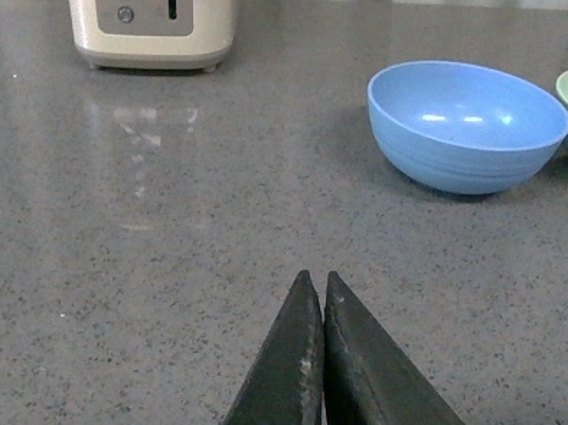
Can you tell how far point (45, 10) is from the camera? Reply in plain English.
Close to 67.5 centimeters.
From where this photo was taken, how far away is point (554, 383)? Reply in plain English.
Roughly 27.8 centimeters from the viewpoint.
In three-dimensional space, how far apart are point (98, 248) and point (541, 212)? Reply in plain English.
I get 28.6 centimeters.
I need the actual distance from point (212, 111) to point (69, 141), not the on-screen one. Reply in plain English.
My estimate is 11.9 centimeters.
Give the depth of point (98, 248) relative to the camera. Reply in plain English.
About 33.1 centimeters from the camera.
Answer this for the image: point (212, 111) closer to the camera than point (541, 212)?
No.
